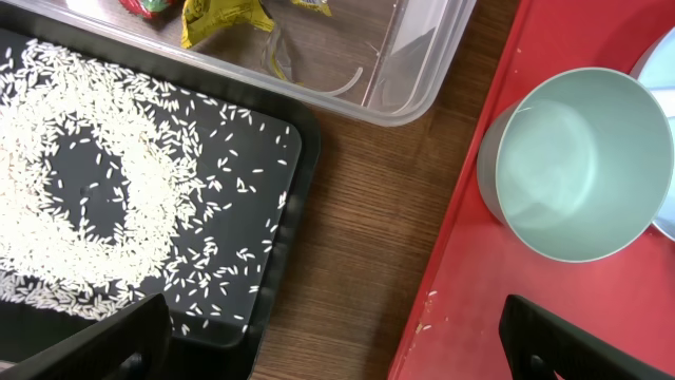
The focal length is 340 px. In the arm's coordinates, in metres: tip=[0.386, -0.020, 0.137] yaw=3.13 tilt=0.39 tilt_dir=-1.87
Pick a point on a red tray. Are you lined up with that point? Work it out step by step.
Red tray: pixel (610, 295)
Going straight down, the gripper lands at: (312, 221)
Error right in the picture ≈ 0.241 m
Error up in the picture ≈ -0.062 m
Picture right, in the arm's axes = (cos(yaw), sin(yaw)) = (cos(3.13), sin(3.13)) = (-1.000, 0.012)
Picture up, in the arm's axes = (-sin(yaw), cos(yaw)) = (-0.012, -1.000)
Move = error right * picture right + error up * picture up = 0.241 * (-1.000, 0.012) + (-0.062) * (-0.012, -1.000) = (-0.240, 0.065) m
Target = tip + move = (0.386, -0.020) + (-0.240, 0.065) = (0.146, 0.045) m
Distance to move = sqrt((-0.240)^2 + 0.065^2) = 0.249 m
Lined up (within 0.02 m)? 0.249 >= 0.02, so no
